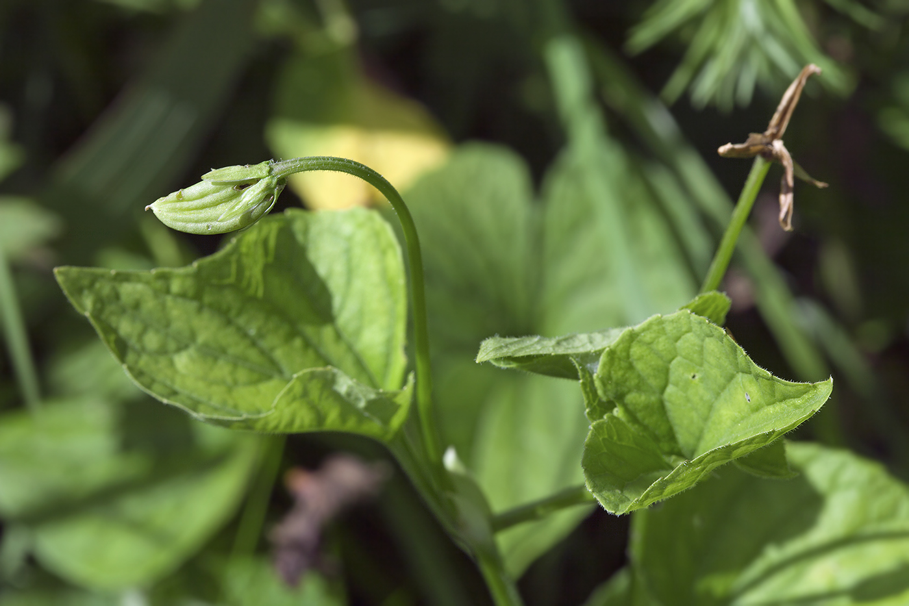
The photo places the unopened flower bud at a depth of 10.3 cm.
The range from the camera to the brown dried plant debris at (775, 145) is 11.5 cm.
In this image, the depth of the green leaf at (266, 325) is roughly 13.1 cm.
The camera's distance to the leaf stalk at (415, 281) comes out to 11.6 cm.
Judging by eye, the point at (632, 473) is 11.6 cm from the camera.
The real-world distance between the leaf stalk at (415, 281) and the brown dried plant debris at (775, 145) is approximately 3.6 cm.
The straight-line distance between the unopened flower bud at (222, 200) and the green leaf at (266, 325) is 3.0 cm.
Out of the point at (231, 208) and the point at (284, 337), the one further from the camera is the point at (284, 337).
